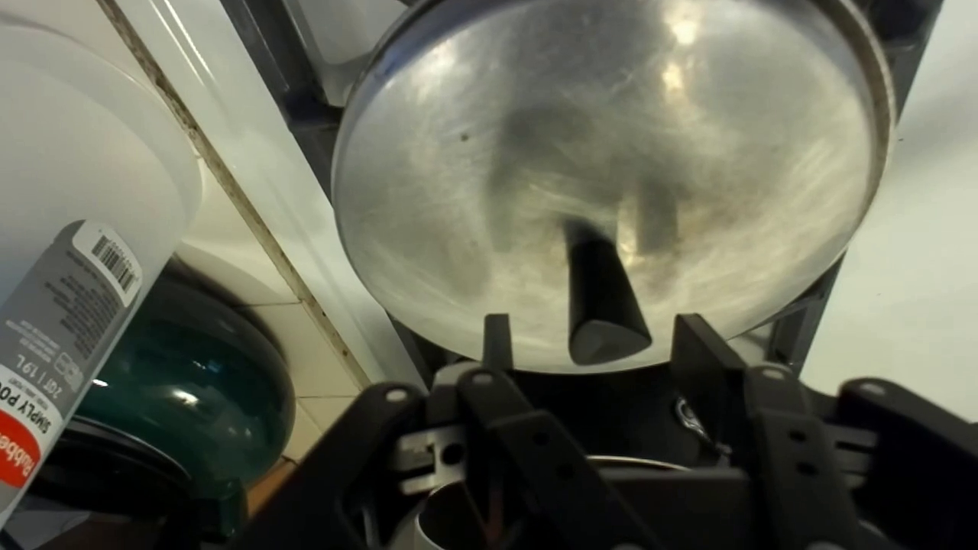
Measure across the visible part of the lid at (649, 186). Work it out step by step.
Actual size ≈ 14.6 cm
Edge pixels: (333, 186), (875, 186)
Apparent size = 875 - 333 = 542 px
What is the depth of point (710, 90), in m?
0.12
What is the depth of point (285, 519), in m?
0.08
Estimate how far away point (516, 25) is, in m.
0.12
